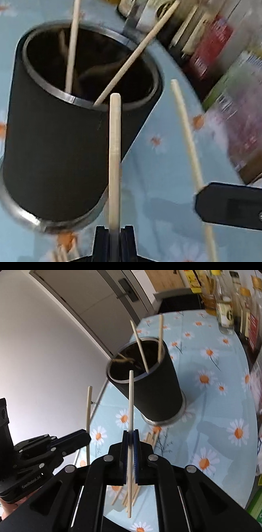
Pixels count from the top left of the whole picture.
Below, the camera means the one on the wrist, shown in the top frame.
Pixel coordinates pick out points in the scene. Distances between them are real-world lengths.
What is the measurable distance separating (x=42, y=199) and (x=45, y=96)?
0.371ft

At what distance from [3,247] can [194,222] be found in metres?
0.220

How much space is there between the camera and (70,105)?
0.177 metres

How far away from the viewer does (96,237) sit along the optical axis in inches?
4.31

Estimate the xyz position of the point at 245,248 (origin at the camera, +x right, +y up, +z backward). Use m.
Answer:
(0.147, -0.146, -0.351)

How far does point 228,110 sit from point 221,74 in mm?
115

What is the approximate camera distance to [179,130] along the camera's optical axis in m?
0.459

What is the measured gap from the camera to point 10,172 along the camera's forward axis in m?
0.258

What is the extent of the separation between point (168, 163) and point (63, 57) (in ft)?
0.706

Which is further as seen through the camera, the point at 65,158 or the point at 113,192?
the point at 65,158

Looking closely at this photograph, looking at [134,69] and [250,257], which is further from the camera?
[250,257]

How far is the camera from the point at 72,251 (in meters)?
0.277

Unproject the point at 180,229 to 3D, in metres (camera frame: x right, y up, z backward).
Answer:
(0.058, -0.113, -0.341)

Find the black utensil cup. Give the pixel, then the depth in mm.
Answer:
(73, 135), 194 mm

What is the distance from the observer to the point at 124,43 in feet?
0.819

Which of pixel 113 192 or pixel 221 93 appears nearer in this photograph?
pixel 113 192

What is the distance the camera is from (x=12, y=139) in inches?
9.04

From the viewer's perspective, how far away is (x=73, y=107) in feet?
0.584

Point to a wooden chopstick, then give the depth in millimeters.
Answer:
(113, 165), 142 millimeters
